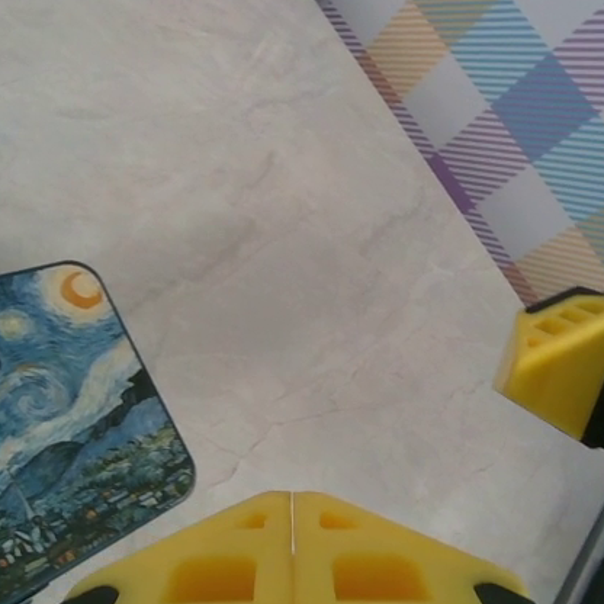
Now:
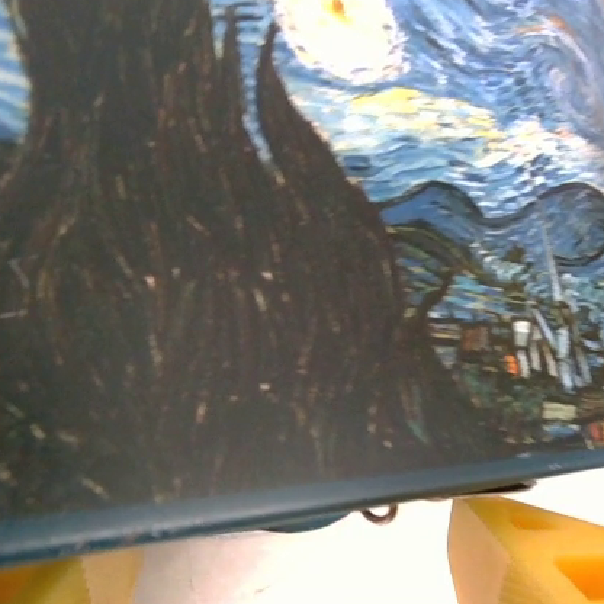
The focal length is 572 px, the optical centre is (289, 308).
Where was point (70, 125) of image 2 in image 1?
out of view
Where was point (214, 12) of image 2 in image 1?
out of view
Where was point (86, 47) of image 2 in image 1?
out of view
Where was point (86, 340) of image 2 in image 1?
out of view
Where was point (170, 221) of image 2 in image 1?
out of view
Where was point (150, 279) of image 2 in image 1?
out of view
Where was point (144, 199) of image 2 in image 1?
out of view
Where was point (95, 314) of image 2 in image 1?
out of view
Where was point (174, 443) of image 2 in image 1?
out of view
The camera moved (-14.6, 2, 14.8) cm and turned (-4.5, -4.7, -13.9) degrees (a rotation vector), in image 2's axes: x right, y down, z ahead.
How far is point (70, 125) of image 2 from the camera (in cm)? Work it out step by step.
Match in image 1: out of view, so can't triangulate
Depth: about 4.7 cm
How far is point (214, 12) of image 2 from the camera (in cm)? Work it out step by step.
Match in image 1: out of view, so can't triangulate
Depth: about 5.8 cm
